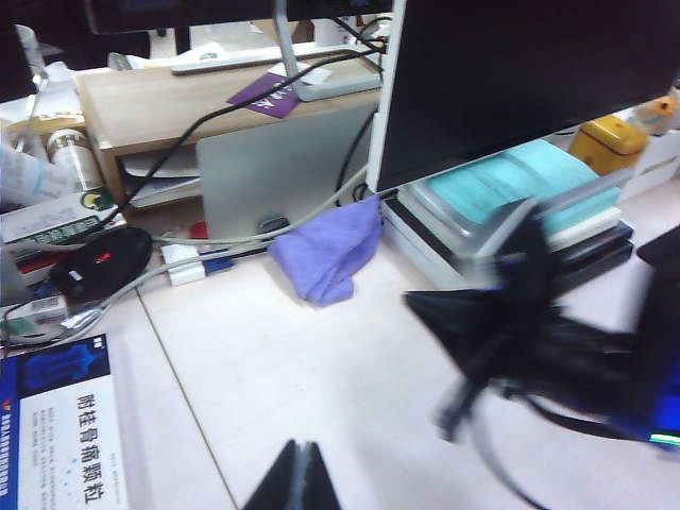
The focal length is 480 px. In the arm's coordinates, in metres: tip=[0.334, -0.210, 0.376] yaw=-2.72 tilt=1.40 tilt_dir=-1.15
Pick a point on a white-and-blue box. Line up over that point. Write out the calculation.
White-and-blue box: pixel (64, 447)
Spot straight below the gripper: below the image
Error right in the image ~ -0.220 m
Error up in the image ~ 0.162 m
Image right, in the arm's axes = (cos(yaw), sin(yaw)) = (cos(-2.72), sin(-2.72)) = (-0.912, -0.409)
Image up, in the arm's axes = (-sin(yaw), cos(yaw)) = (0.409, -0.912)
Move = error right * image right + error up * image up = -0.220 * (-0.912, -0.409) + 0.162 * (0.409, -0.912) = (0.267, -0.058) m
Goal = tip + move = (0.334, -0.210) + (0.267, -0.058) = (0.601, -0.268) m
Length of the move = sqrt(0.267**2 + (-0.058)**2) = 0.273 m
Lined up to begin with (within 0.02 m)? 0.273 >= 0.02, so no
